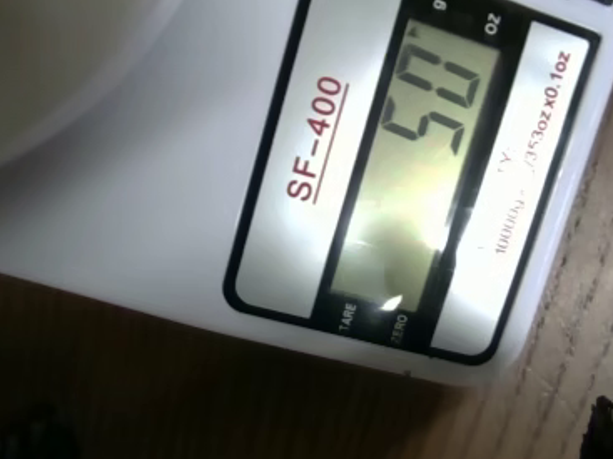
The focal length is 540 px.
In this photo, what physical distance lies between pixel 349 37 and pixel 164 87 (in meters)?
0.034

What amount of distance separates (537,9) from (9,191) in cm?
10.1

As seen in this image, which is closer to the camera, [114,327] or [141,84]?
[141,84]

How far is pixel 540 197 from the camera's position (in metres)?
0.104

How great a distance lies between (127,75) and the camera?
3.72 inches

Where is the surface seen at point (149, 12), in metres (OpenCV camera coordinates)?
(-0.025, -0.034, 0.088)

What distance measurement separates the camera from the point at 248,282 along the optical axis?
0.331ft

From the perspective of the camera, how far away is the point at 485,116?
0.101 meters

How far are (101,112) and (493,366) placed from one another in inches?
3.49

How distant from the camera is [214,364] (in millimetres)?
125

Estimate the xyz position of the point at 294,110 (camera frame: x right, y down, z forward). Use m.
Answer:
(-0.002, -0.021, 0.098)

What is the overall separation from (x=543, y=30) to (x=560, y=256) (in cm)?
5.0

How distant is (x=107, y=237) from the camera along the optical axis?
0.100 meters

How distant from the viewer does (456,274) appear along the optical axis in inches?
4.11

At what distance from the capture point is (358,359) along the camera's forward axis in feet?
0.345

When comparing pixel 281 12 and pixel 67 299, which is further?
pixel 67 299

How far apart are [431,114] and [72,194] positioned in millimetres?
66

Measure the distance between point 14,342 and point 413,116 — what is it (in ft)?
0.335

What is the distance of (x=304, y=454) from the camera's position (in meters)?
0.127

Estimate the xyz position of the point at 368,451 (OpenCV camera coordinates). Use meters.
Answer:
(0.015, 0.053, 0.126)

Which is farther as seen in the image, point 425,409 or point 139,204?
point 425,409
